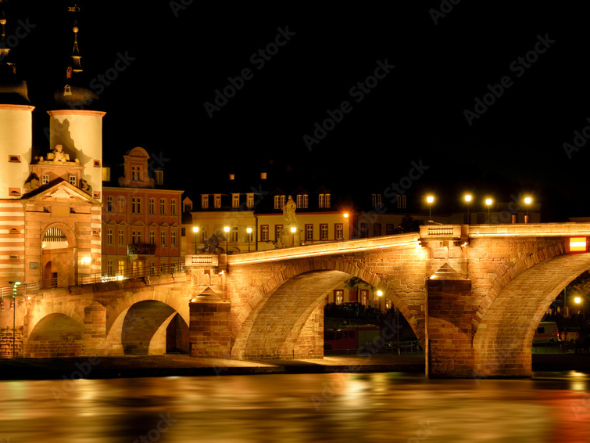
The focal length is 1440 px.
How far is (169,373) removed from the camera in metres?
63.9

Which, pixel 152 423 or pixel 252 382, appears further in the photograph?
pixel 252 382

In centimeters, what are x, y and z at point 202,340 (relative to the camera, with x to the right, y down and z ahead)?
(-453, 577, 7028)

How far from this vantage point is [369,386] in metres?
57.7

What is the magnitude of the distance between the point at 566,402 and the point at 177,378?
1984cm

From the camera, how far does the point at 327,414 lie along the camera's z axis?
46216mm

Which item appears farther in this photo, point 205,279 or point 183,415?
point 205,279

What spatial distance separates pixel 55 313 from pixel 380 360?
1899cm

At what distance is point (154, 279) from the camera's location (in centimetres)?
7467

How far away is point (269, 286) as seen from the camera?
68.0 m

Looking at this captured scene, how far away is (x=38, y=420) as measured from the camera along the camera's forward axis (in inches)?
1738

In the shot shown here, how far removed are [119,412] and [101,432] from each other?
5.57 meters

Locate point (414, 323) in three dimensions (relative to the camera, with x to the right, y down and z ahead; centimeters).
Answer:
(497, 424, 5998)

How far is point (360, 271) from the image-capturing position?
204 ft

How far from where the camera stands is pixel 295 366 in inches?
2644

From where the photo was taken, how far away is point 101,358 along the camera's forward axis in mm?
71085

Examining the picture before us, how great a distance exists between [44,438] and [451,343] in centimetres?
2288

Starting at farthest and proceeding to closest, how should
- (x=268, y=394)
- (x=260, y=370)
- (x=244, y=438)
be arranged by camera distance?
(x=260, y=370), (x=268, y=394), (x=244, y=438)

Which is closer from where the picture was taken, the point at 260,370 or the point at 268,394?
the point at 268,394

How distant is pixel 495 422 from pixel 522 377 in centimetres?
1707

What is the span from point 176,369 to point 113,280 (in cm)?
1584

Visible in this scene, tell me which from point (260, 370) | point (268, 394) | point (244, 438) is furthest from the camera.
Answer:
point (260, 370)

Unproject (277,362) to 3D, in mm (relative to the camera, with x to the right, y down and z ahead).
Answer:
(-876, 6877, 70274)
